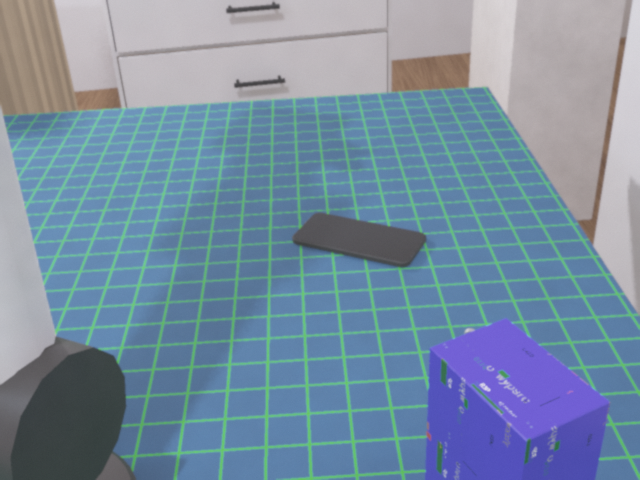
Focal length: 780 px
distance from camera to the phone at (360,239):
924 millimeters
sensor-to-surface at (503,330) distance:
502 millimeters
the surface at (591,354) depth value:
740 millimeters
